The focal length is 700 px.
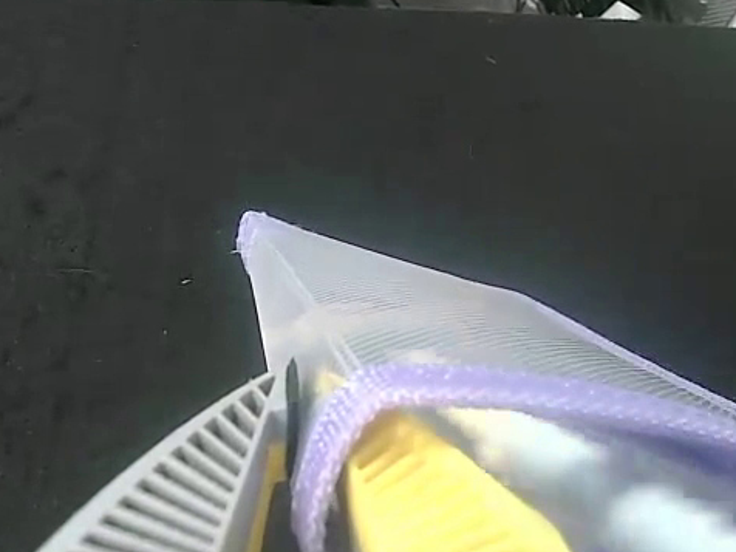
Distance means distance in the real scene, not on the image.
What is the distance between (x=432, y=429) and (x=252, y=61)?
0.296m

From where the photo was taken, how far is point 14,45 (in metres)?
0.351

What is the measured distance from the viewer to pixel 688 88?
37.8 cm

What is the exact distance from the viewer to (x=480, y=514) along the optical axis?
8.8 cm

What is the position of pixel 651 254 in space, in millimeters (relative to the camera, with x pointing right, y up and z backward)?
(131, 10, -326)

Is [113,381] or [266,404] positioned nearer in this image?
[266,404]

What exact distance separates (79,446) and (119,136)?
0.481 feet

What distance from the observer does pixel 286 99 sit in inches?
13.87

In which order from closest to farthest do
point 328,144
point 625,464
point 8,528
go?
point 625,464 → point 8,528 → point 328,144

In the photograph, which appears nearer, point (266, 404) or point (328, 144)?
point (266, 404)

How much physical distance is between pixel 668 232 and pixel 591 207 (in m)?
0.037

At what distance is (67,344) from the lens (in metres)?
0.282

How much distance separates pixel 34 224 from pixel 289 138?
121 mm

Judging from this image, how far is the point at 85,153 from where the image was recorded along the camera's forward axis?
1.070 feet

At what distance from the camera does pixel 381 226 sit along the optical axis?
1.056 feet

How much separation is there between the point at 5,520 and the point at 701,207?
326 mm

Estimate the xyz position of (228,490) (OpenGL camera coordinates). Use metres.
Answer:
(-0.019, -0.029, -0.095)

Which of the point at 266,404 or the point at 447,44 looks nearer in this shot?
the point at 266,404

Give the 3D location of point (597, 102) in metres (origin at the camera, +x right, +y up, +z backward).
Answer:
(0.121, 0.091, -0.369)

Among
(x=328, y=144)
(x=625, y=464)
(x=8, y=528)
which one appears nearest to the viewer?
(x=625, y=464)

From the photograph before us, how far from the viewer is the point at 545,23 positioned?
1.289 ft

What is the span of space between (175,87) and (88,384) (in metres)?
0.155

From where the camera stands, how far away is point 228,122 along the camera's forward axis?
34.2 centimetres
